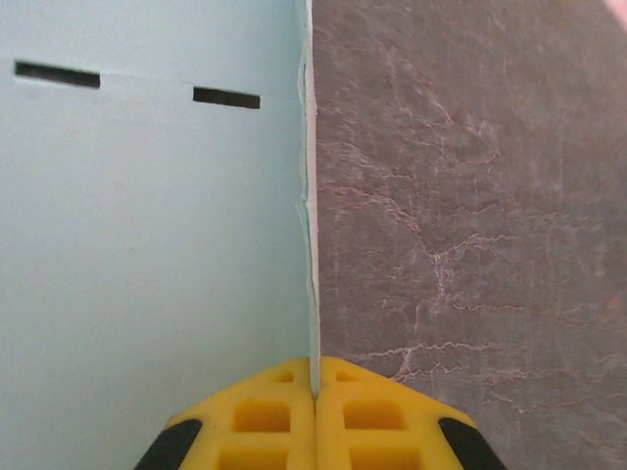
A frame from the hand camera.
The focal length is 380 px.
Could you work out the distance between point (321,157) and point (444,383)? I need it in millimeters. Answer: That's roughly 107 mm.
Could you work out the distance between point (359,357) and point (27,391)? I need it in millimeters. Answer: That's roughly 99 mm.
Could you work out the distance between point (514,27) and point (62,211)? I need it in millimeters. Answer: That's roughly 270 mm.
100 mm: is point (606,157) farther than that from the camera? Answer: yes
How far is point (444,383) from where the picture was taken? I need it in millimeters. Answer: Depth: 160 mm.
